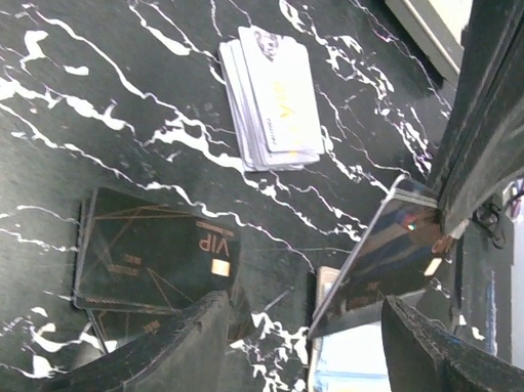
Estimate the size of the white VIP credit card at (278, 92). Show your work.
Actual size ≈ 8.5 cm
Endpoints: (269, 33), (288, 150)
Apparent size = √((288 - 269)² + (150 - 33)²) = 119 px
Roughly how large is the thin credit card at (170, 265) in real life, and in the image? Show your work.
Actual size ≈ 8.3 cm
Endpoints: (81, 245), (233, 280)
Apparent size = √((233 - 81)² + (280 - 245)²) = 156 px
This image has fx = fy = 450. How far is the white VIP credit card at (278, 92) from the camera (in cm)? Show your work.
Depth = focal length × actual size / apparent size = 450 × 8.5 / 119 = 32.1 cm
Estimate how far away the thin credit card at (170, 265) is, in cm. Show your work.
Depth = focal length × actual size / apparent size = 450 × 8.3 / 156 = 23.9 cm
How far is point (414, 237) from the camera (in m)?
0.159
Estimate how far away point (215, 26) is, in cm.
29.4
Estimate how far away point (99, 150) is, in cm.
22.6
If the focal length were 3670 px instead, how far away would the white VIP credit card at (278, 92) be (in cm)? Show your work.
Depth = focal length × actual size / apparent size = 3670 × 8.5 / 119 = 262.1 cm
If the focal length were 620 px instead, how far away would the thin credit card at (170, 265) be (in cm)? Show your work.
Depth = focal length × actual size / apparent size = 620 × 8.3 / 156 = 33.0 cm
